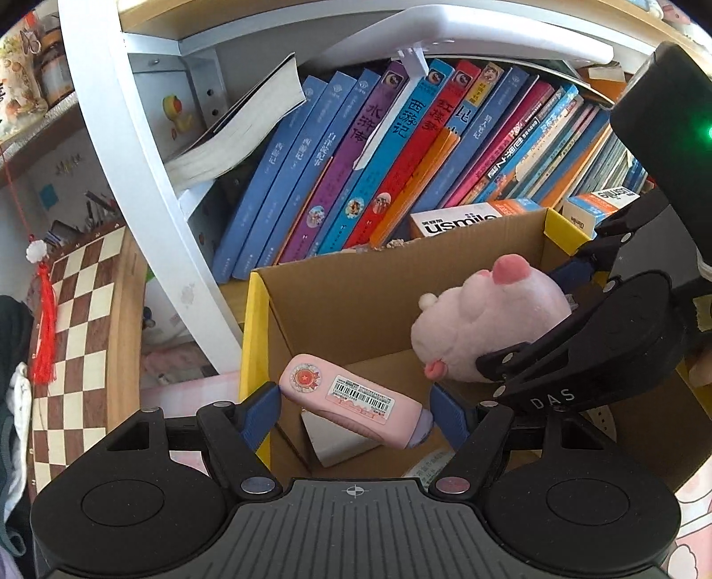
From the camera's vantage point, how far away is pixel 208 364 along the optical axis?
13.99 inches

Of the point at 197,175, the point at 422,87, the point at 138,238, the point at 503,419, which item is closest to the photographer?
the point at 503,419

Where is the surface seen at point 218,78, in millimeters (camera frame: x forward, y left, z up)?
(349, 191, 317)

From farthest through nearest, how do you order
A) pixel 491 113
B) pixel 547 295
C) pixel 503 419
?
pixel 491 113
pixel 547 295
pixel 503 419

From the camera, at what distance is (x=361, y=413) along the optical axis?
13.6 centimetres

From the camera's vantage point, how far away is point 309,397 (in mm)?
139

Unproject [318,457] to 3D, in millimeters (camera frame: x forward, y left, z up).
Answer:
(207, 26, -101)

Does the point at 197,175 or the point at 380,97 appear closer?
the point at 197,175

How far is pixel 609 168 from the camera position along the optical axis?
1.030 feet

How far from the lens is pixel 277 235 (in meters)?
0.325

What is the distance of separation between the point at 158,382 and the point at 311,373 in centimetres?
27.4

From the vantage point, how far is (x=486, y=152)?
29.3 centimetres

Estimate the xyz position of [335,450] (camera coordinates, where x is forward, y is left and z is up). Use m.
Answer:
(0.210, 0.015, -0.097)

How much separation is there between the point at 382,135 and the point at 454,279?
5.74 inches

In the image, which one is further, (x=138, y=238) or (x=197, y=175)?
(x=197, y=175)

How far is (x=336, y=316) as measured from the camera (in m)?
0.253

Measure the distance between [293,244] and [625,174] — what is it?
459mm

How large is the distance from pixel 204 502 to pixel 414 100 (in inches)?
12.45

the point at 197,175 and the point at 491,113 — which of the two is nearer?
the point at 197,175

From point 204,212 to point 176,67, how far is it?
20.4cm

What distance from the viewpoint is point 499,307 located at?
0.168m

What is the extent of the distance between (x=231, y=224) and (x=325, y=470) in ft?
0.796

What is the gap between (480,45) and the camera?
0.525ft
